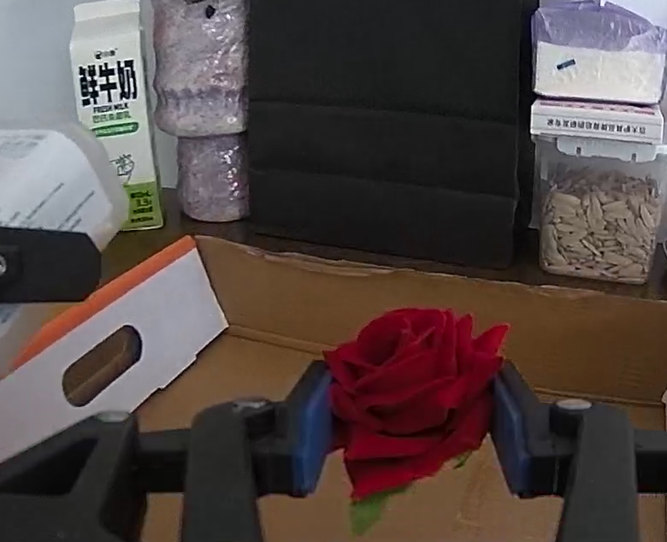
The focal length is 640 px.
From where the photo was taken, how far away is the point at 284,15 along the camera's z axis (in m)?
0.535

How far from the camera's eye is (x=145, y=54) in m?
0.591

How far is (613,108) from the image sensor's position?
41.6 cm

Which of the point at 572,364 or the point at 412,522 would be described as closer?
the point at 412,522

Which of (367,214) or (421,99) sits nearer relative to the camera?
(421,99)

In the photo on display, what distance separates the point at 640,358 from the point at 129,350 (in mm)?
297

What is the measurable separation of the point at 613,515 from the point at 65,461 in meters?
0.073

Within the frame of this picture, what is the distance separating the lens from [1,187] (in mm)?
156

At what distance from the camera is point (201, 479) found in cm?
7.6

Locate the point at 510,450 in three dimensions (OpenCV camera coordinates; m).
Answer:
(0.030, 0.032, 0.104)

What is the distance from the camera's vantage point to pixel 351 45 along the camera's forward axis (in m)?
0.518

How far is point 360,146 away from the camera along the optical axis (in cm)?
54.7

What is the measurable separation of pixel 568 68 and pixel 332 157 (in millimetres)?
226

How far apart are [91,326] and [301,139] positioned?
299mm

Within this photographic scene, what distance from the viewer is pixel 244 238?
2.014ft

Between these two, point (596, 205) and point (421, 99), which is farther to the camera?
point (421, 99)

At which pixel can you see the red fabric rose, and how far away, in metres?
(411, 379), 0.135 metres

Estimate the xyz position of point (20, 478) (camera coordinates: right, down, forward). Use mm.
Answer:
(-43, 29, 77)
